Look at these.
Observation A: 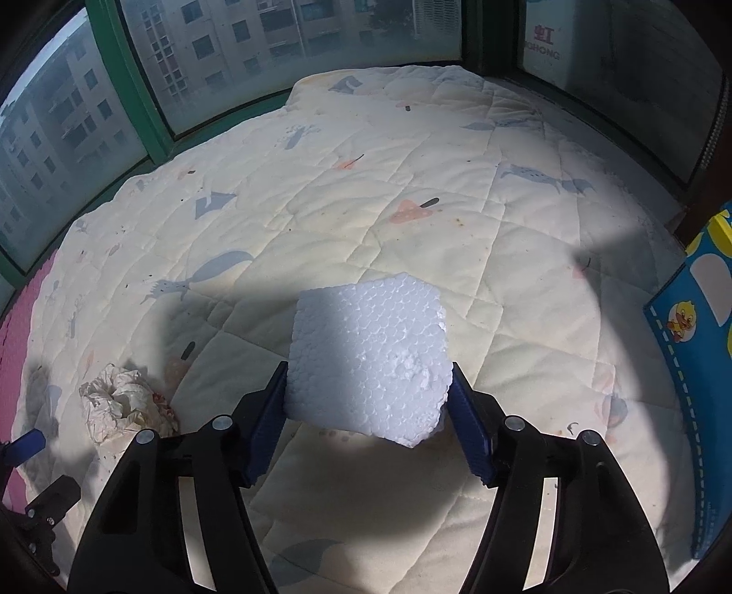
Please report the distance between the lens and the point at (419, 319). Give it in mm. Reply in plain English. About 101 mm from the camera.
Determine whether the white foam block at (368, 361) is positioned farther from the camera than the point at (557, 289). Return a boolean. False
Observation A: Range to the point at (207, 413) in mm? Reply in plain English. Around 123 mm.
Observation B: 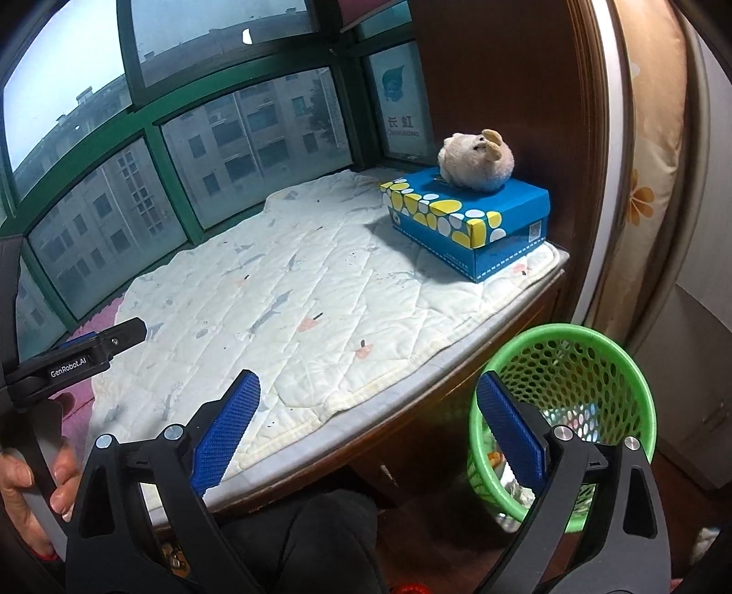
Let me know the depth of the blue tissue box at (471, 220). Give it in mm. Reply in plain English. I'd say 284 mm.
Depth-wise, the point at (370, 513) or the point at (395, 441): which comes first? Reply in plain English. the point at (395, 441)
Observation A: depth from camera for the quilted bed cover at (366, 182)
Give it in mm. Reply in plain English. Maybe 201 mm.
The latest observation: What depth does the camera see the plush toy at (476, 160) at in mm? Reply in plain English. 294 mm from the camera.
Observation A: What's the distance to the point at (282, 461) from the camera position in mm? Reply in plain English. I'd estimate 108 mm.
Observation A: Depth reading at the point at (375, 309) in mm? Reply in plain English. 107 mm or so.
